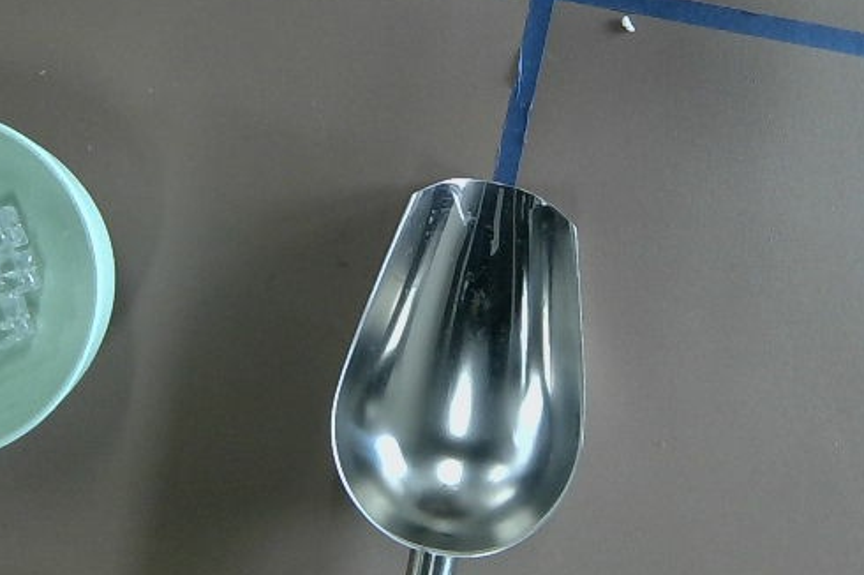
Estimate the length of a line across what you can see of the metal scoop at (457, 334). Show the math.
Actual span ≈ 14.7 cm
Edges: (457, 180), (457, 556)
Span in pixels = 556 - 180 = 376 px
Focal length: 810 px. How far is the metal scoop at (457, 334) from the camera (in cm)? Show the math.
Distance = focal length · actual span / span in pixels = 810 · 14.7 / 376 = 31.7 cm
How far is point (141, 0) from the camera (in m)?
0.367
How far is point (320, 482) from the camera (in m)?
0.358
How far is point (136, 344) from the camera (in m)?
0.365
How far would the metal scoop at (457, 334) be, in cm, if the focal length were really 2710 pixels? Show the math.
Distance = focal length · actual span / span in pixels = 2710 · 14.7 / 376 = 105.9 cm
